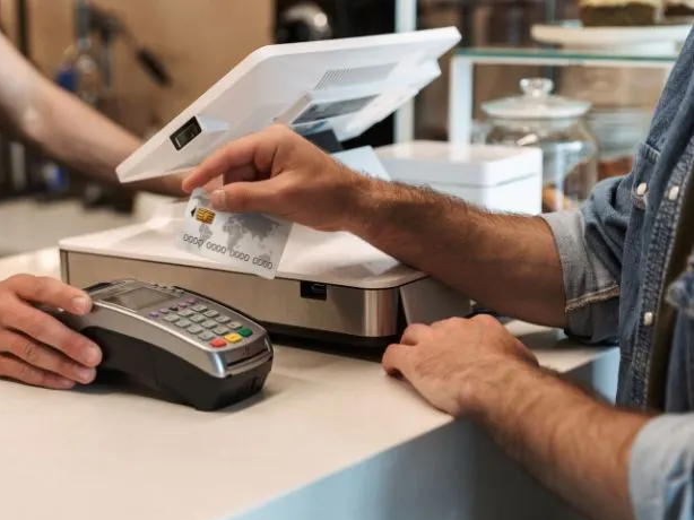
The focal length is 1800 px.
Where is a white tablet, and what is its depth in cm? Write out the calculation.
Pixel: (296, 95)
Endpoints: (116, 170), (459, 37)
Size in pixels = √((459 - 116)² + (170 - 37)²) = 368 px
Real size ≈ 32.2 cm
Distance from the camera = focal length × real size / size in pixels = 1800 × 32.2 / 368 = 157.5 cm
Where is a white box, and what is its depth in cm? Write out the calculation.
Pixel: (470, 172)
Endpoints: (376, 154), (541, 185)
Size in pixels = √((541 - 376)² + (185 - 154)²) = 168 px
Real size ≈ 16.6 cm
Distance from the camera = focal length × real size / size in pixels = 1800 × 16.6 / 168 = 177.9 cm
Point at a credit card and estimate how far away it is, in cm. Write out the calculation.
Pixel: (234, 236)
Endpoints: (184, 221), (284, 251)
Size in pixels = √((284 - 184)² + (251 - 221)²) = 104 px
Real size ≈ 8.8 cm
Distance from the camera = focal length × real size / size in pixels = 1800 × 8.8 / 104 = 152.3 cm
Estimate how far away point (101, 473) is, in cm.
131.8
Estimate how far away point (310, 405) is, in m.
1.437
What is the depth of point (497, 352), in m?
1.449
